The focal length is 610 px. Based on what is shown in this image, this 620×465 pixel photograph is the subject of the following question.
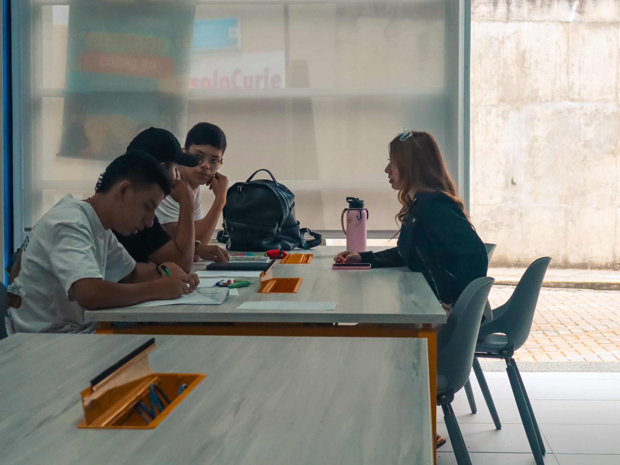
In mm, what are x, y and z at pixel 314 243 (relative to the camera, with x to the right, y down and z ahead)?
(23, 57, 3130)

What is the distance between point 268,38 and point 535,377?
7.90 feet

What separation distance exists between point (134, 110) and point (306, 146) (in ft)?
3.43

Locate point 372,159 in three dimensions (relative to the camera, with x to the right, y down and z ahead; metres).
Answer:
(0.36, -0.43, 3.59)

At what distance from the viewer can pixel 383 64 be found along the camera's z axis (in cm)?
354

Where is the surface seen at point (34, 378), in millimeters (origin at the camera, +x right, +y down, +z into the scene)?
(-443, 235, 975)

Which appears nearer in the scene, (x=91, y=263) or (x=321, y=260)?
(x=91, y=263)

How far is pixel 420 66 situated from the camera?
11.6 feet

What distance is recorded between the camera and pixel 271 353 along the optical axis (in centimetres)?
112

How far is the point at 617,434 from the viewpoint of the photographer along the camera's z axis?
2486 millimetres

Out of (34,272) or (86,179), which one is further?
(86,179)

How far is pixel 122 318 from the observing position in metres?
1.47

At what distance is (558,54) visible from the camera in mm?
7145

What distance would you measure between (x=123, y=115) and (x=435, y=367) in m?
2.70

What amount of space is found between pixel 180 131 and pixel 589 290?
4786 mm

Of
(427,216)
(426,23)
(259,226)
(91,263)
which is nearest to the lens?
(91,263)

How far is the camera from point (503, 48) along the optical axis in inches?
283

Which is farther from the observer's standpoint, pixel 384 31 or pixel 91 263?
pixel 384 31

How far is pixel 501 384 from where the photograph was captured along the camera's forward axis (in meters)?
3.19

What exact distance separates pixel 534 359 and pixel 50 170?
326 cm

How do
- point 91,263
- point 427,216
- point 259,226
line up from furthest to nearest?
point 259,226
point 427,216
point 91,263

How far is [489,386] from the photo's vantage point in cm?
316

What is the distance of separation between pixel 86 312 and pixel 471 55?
21.2 ft
